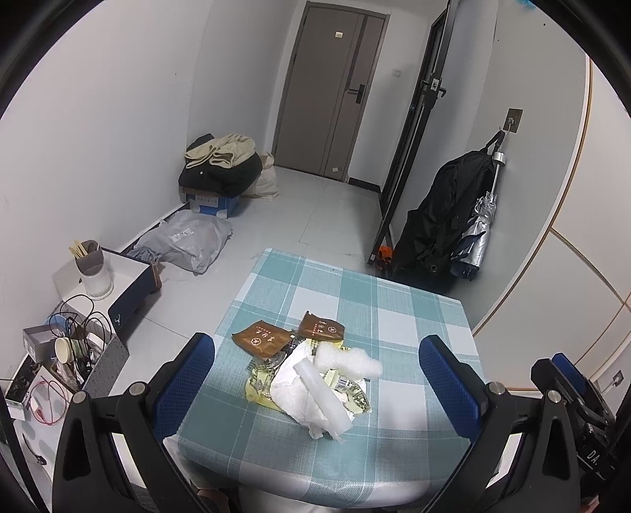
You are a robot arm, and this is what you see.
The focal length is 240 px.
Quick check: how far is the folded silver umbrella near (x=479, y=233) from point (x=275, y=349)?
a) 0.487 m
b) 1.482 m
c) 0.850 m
a
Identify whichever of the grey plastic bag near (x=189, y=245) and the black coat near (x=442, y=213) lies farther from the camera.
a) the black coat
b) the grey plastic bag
b
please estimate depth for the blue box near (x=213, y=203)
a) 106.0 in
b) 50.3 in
b
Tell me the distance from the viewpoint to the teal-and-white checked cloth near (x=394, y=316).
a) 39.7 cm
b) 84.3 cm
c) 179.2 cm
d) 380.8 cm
a
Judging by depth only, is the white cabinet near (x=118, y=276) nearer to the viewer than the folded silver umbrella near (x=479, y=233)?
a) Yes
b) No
b
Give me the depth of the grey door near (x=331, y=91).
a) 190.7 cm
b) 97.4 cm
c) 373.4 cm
a
